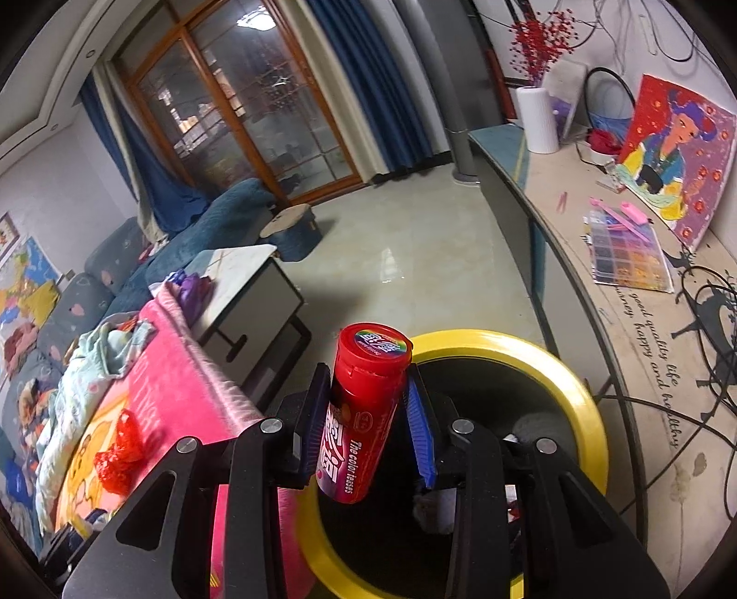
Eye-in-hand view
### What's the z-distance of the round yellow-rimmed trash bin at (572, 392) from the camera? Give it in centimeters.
17.7 cm

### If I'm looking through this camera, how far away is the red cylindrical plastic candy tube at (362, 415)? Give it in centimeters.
10.5 cm

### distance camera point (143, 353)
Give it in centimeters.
44.5 cm

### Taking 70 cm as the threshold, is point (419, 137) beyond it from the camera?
yep

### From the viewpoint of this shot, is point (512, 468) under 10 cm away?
yep

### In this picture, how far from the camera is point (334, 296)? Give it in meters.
1.275 m

